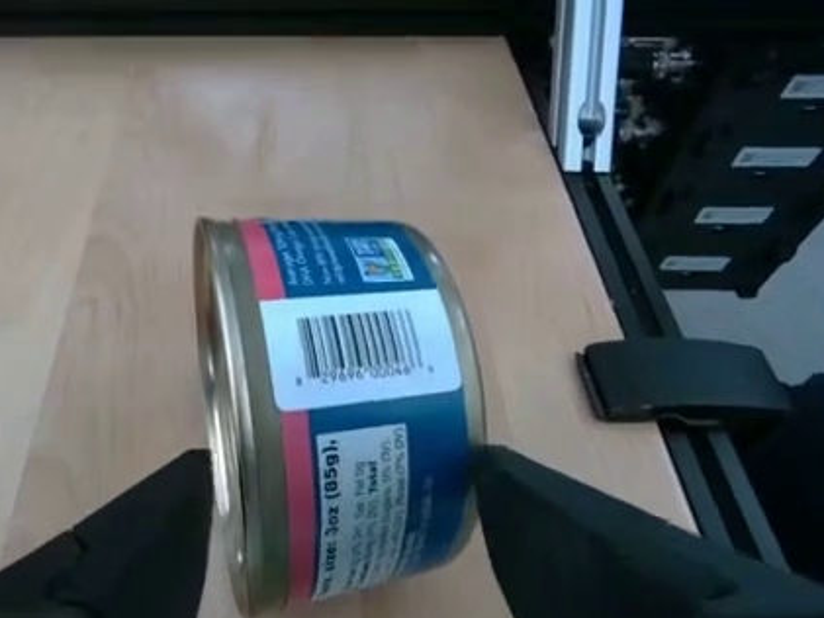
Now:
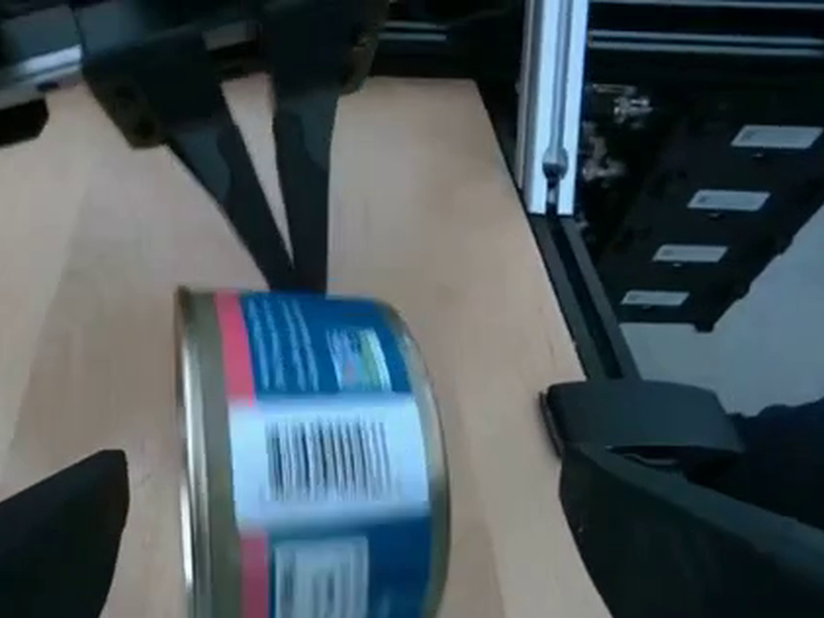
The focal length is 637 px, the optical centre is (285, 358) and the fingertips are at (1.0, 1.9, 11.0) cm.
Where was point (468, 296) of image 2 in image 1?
[502, 252]
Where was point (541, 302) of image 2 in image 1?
[577, 260]
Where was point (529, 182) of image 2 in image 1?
[563, 140]
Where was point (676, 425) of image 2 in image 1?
[720, 384]
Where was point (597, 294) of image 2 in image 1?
[636, 252]
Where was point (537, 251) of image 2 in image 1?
[572, 209]
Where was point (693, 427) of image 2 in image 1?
[739, 386]
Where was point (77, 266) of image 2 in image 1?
[102, 232]
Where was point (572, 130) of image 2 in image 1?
[609, 83]
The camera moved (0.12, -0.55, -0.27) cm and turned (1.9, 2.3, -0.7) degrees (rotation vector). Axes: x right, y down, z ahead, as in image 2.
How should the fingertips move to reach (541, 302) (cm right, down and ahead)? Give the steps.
Match in image 1: (577, 260)
Lens distortion: small
Corrected for the turn = (577, 260) rotated by (-1.9, -2.3, 0.7) degrees = (546, 286)
Parallax in y = 286 - 302 = -16 px
Pixels from centre = 286 - 358 = -72 px
Depth = (focal length × move down - pixels from centre × move ahead) / parallax = (637 × (-0.55) - (-72) × (-0.27)) / (-16) = (-350.35 - 19.44) / (-16) = -369.79 / (-16) = 23.1 cm
Right of the camera = (x - centre x) × depth / focal length = (541 - 285) × 23.1 / 637 = 9.3 cm
Down from the camera = (y - centre y) × depth / focal length = (302 - 358) × 23.1 / 637 = -2.0 cm
Offset = (right, down, depth) - fingertips = (9.3, -2.0, 23.1) - (1.0, 1.9, 11.0) = (8.3, -3.9, 12.1) cm
Between the fingers? no
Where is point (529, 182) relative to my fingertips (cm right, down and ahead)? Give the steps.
Match in image 1: (563, 140)
Lens distortion: small, but the parallax is too slight for a reliable depth
Depth ≈ 27.0 cm
Right of the camera = (x - centre x) × depth / focal length = (529 - 285) × 27.0 / 637 = 10.3 cm
Down from the camera = (y - centre y) × depth / focal length = (182 - 358) × 27.0 / 637 = -7.5 cm
Offset = (right, down, depth) - fingertips = (10.3, -7.5, 27.0) - (1.0, 1.9, 11.0) = (9.3, -9.4, 16.0) cm
Between the fingers? no
